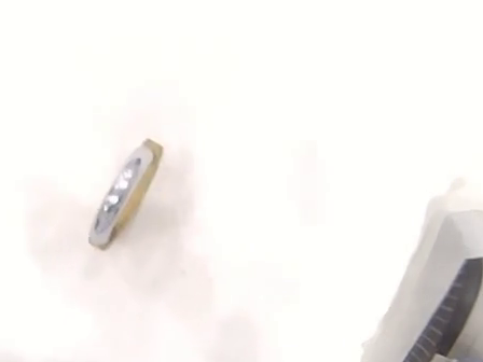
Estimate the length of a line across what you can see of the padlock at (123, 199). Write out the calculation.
Physical size ≈ 5.2 cm
Edges: (97, 247), (155, 142)
Size in the image = √((155 − 97)² + (247 − 142)²) = 120 px
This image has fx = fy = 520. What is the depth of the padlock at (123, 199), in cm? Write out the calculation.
Depth = focal length × physical size / size in the image = 520 × 5.2 / 120 = 22.5 cm
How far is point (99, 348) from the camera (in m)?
0.236
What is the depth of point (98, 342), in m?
0.236
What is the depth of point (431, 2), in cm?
22.2
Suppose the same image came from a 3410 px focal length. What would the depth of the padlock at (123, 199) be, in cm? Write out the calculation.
Depth = focal length × physical size / size in the image = 3410 × 5.2 / 120 = 147.8 cm
